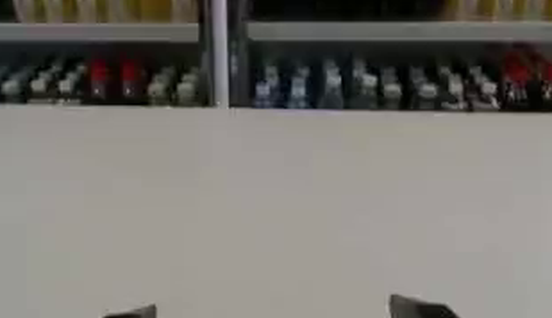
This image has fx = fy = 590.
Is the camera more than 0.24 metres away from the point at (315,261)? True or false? true
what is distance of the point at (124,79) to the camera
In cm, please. Roughly 140.9 centimetres from the viewpoint.
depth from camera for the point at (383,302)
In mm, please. 367 millimetres or so.
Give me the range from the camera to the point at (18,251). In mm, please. About 414 millimetres from the camera.
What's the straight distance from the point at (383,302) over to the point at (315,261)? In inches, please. Estimated: 2.3 inches.
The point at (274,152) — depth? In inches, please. I'd estimate 22.3 inches.
